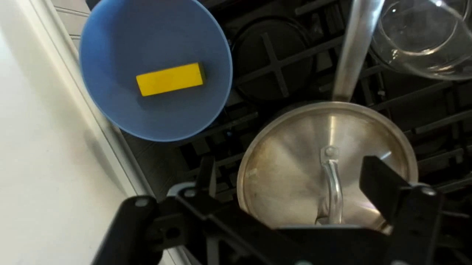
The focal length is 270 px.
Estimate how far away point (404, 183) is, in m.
0.13
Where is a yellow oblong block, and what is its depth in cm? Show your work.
Pixel: (170, 79)
Edges: (138, 86), (201, 73)
Span in the image = sqrt((201 - 138)**2 + (86 - 73)**2) = 64 px
Real span ~ 8.3 cm
Depth = focal length * real span / span in the image = 270 * 8.3 / 64 = 35.0 cm
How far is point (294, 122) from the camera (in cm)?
28.8
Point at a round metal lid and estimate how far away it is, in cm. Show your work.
Pixel: (302, 163)
Edges: (241, 162), (417, 168)
Span in the image = sqrt((417 - 241)**2 + (168 - 162)**2) = 176 px
Real span ~ 18.4 cm
Depth = focal length * real span / span in the image = 270 * 18.4 / 176 = 28.2 cm
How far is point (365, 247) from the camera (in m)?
0.09
